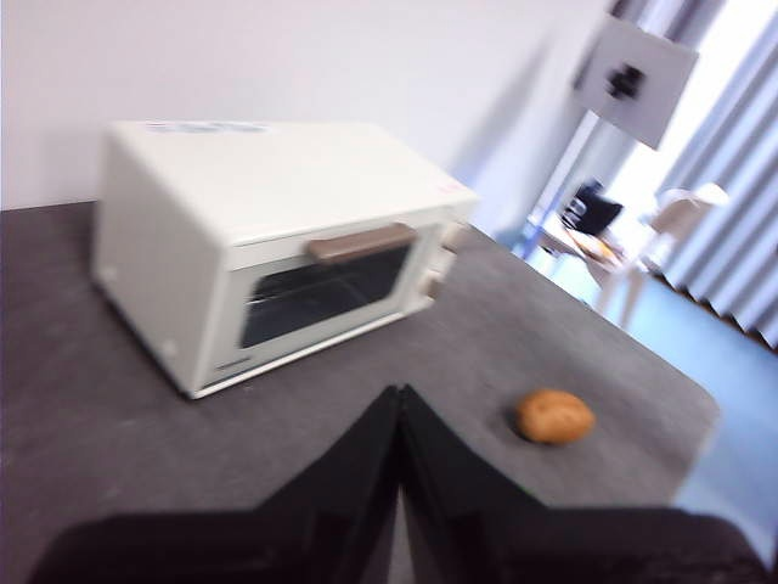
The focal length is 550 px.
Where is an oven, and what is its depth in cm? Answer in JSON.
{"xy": [281, 237], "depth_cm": 45.8}
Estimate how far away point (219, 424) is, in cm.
53.2
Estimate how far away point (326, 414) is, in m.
0.586
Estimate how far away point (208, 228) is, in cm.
43.1
